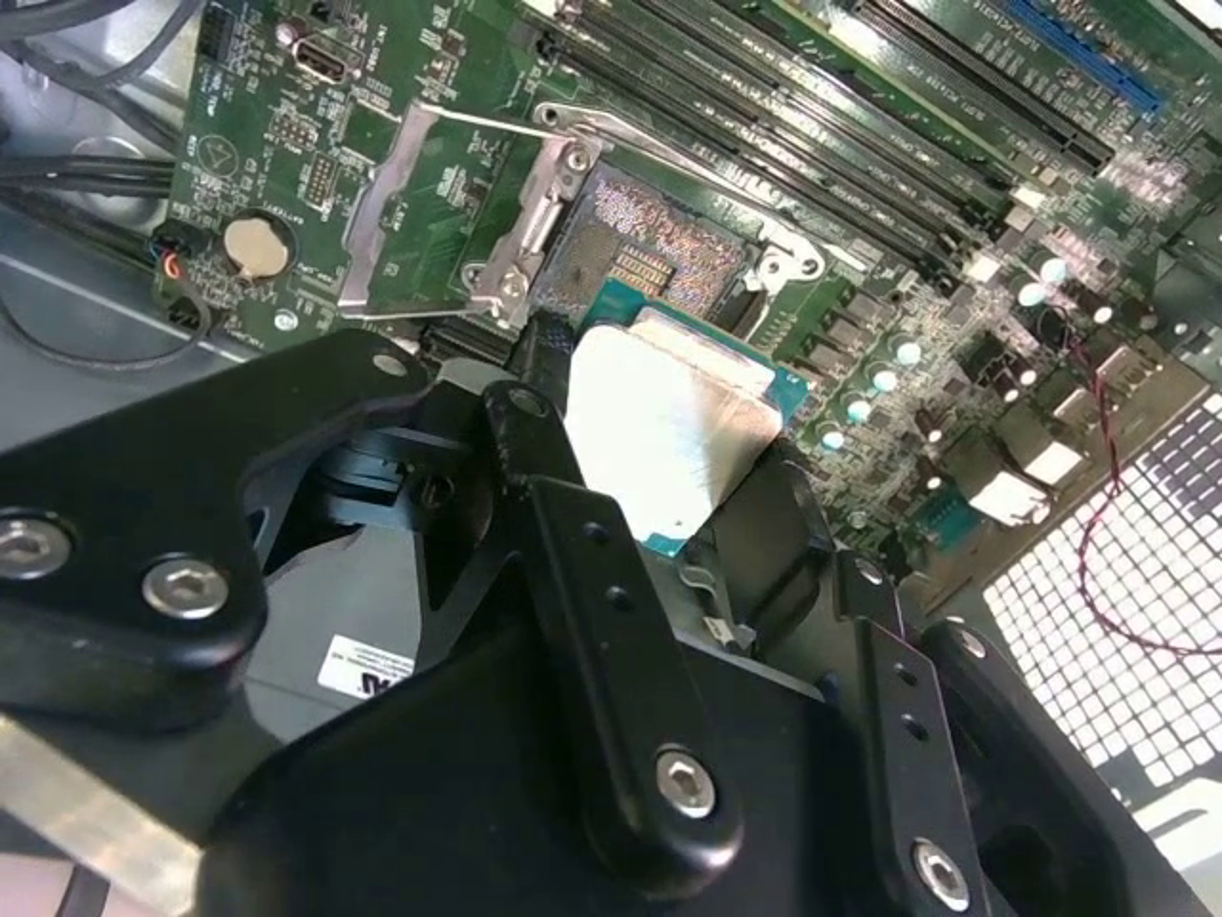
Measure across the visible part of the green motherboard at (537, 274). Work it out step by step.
Physical size ≈ 31.7 cm
Edge pixels: (191, 274), (1156, 274)
Apparent size = 1156 − 191 = 965 px
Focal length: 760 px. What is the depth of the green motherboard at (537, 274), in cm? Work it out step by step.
Distance = focal length × physical size ÷ apparent size = 760 × 31.7 ÷ 965 = 25.0 cm
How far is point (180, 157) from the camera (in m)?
0.230
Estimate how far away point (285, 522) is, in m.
0.095
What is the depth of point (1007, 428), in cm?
26.8
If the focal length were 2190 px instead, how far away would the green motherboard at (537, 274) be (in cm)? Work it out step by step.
Distance = focal length × physical size ÷ apparent size = 2190 × 31.7 ÷ 965 = 71.9 cm
